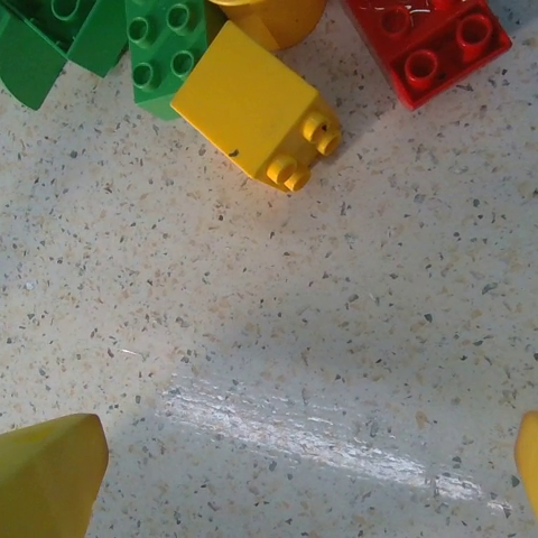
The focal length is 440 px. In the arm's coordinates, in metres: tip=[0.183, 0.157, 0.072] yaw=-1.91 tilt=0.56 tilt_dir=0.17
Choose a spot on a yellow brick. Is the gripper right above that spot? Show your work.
Yellow brick: at (257, 107)
Where the gripper would land: (361, 376)
Offset right in the picture ≈ -0.025 m
Offset up in the picture ≈ 0.085 m
Picture right, in the arm's axes = (cos(yaw), sin(yaw)) = (cos(-1.91), sin(-1.91)) = (-0.333, -0.943)
Picture up, in the arm's axes = (-sin(yaw), cos(yaw)) = (0.943, -0.333)
Move = offset right × picture right + offset up × picture up = -0.025 × (-0.333, -0.943) + 0.085 × (0.943, -0.333) = (0.088, -0.005) m
Goal = tip + move = (0.183, 0.157) + (0.088, -0.005) = (0.271, 0.152) m
Distance to move = √(0.088² + (-0.005)²) = 0.088 m
Lined up (within 0.02 m)? 0.088 ≥ 0.02, so no
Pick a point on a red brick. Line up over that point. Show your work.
Red brick: at (430, 45)
Where the gripper would land: (361, 376)
Offset right in the picture ≈ 0.025 m
Offset up in the picture ≈ 0.103 m
Picture right, in the arm's axes = (cos(yaw), sin(yaw)) = (cos(-1.91), sin(-1.91)) = (-0.333, -0.943)
Picture up, in the arm's axes = (-sin(yaw), cos(yaw)) = (0.943, -0.333)
Move = offset right × picture right + offset up × picture up = 0.025 × (-0.333, -0.943) + 0.103 × (0.943, -0.333) = (0.089, -0.058) m
Goal = tip + move = (0.183, 0.157) + (0.089, -0.058) = (0.272, 0.099) m
Distance to move = √(0.089² + (-0.058)²) = 0.106 m
Already lined up (within 0.02 m)? 0.106 ≥ 0.02, so no
